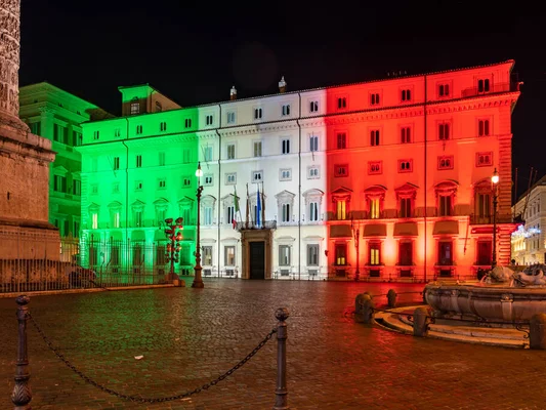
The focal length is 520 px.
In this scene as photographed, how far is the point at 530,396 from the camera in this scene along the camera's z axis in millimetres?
5899

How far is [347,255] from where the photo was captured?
3996 centimetres

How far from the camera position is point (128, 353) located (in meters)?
8.17

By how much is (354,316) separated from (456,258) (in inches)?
1007

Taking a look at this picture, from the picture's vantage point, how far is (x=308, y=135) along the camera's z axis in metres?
42.1

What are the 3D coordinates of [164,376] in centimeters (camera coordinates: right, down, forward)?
(-139, 220, 663)

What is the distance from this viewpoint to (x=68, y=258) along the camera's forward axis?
24.9 m

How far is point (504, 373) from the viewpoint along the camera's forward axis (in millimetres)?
6969

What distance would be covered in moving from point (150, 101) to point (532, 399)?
1916 inches

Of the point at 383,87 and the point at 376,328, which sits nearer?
the point at 376,328

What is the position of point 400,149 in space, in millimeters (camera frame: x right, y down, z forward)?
(9644, -4239, 39209)

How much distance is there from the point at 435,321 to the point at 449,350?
310cm

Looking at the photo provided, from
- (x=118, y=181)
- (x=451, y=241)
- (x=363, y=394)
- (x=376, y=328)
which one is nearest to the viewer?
(x=363, y=394)

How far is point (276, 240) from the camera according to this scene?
4256 centimetres

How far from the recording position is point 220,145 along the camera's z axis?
45.4 meters

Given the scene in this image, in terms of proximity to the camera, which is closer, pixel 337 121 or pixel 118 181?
pixel 337 121

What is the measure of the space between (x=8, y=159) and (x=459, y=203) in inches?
1159

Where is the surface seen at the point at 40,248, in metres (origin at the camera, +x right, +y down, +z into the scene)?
(-8.59, 1.61, 19.09)

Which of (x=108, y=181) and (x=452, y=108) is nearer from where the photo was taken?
(x=452, y=108)

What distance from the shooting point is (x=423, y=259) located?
123 ft

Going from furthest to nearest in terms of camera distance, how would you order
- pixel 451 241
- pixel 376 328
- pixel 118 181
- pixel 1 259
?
pixel 118 181 → pixel 451 241 → pixel 1 259 → pixel 376 328

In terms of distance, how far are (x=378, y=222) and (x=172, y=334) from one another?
101ft

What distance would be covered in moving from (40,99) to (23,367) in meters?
48.9
